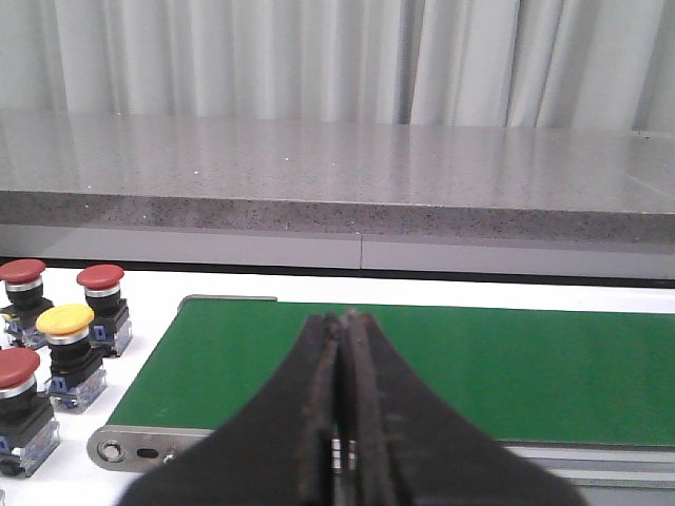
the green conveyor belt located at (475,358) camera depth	0.356 m
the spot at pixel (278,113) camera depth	1.059 m
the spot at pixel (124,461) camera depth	0.284 m
